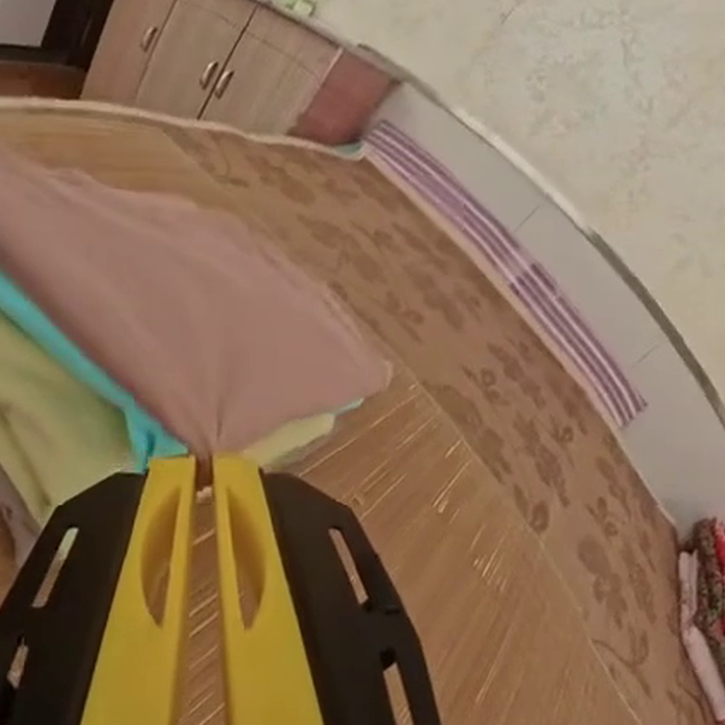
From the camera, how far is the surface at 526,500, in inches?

29.3 in.

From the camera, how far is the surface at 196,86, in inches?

56.6 in.

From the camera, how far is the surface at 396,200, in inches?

56.6 in.

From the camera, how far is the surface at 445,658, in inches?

16.6 in.

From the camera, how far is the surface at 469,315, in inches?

44.6 in.

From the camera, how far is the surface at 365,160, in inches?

62.4 in.

